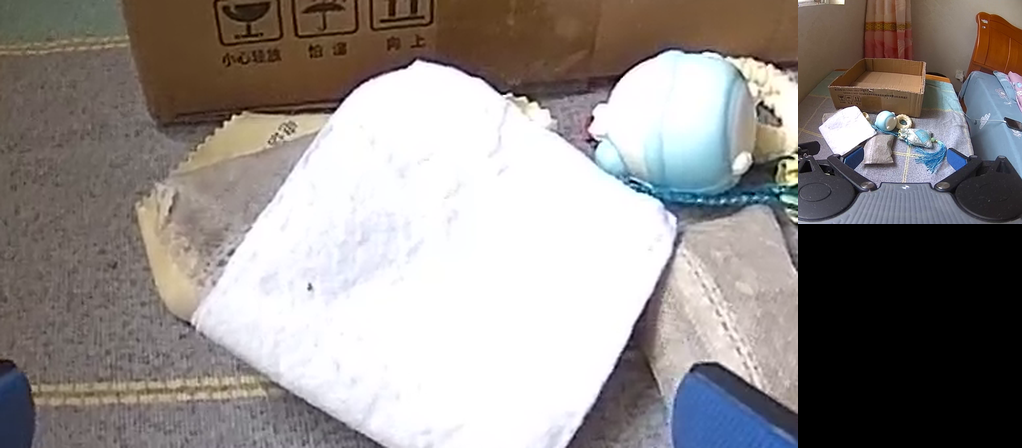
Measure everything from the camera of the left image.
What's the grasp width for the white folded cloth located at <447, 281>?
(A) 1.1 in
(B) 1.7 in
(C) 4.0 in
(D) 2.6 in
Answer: (C)
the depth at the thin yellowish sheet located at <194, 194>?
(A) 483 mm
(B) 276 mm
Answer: (B)
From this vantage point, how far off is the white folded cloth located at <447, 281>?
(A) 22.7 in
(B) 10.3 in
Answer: (B)
